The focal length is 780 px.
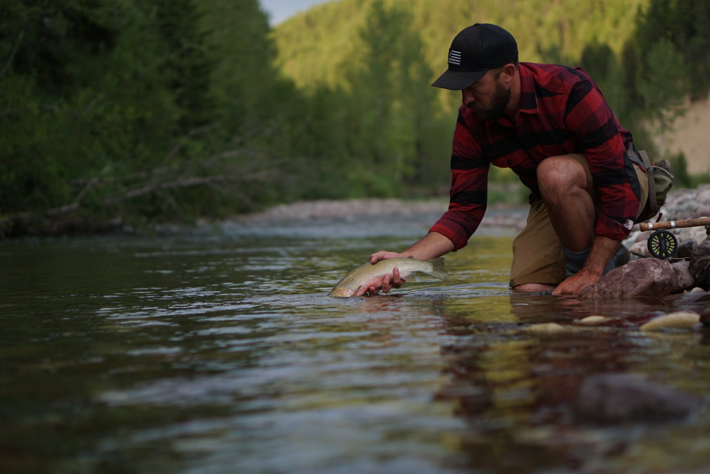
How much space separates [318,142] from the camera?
146 ft

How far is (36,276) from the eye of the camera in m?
6.83

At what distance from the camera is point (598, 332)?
123 inches

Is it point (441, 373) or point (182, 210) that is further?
point (182, 210)

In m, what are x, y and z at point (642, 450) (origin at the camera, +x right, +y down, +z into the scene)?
(0.62, 0.46, 1.67)

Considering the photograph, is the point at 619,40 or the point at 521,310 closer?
the point at 521,310

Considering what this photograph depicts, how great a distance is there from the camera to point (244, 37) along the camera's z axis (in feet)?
135

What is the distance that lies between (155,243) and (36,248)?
204 centimetres

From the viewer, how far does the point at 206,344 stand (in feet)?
10.5

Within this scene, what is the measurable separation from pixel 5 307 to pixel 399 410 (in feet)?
10.9

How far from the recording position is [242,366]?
2742 millimetres

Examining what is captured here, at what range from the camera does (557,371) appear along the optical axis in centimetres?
244

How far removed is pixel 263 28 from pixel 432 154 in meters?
25.0

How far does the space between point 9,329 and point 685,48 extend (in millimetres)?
42441

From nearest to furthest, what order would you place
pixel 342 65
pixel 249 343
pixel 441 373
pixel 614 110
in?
pixel 441 373
pixel 249 343
pixel 614 110
pixel 342 65

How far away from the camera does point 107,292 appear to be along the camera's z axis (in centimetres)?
549

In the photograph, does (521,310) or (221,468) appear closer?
(221,468)

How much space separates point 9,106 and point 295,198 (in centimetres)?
2160

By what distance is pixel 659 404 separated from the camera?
191 cm

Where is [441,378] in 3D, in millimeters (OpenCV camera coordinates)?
(270, 441, 2428)

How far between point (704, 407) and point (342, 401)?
37.4 inches

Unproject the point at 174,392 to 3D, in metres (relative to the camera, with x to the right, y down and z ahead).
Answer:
(-0.54, 0.47, 2.34)

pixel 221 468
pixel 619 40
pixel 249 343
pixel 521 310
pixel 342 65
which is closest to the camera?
pixel 221 468
